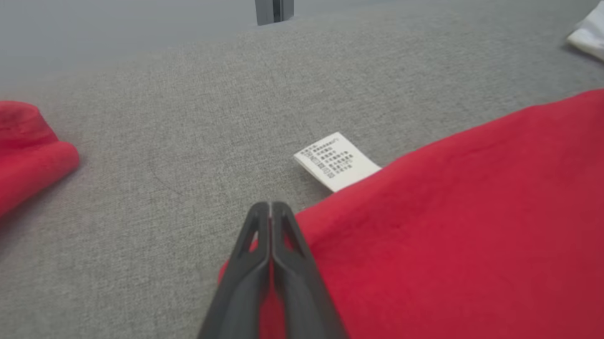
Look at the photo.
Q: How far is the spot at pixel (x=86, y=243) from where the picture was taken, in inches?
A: 4.9 inches.
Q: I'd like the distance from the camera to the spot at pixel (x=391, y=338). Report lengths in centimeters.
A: 9.7 centimeters.
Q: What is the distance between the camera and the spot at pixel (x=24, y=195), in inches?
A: 5.1 inches.
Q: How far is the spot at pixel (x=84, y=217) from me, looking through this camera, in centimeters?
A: 13.3 centimeters.
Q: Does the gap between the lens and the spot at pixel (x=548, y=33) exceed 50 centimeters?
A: Nope.
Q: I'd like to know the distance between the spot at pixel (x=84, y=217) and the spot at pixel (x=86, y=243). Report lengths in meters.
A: 0.015 meters.
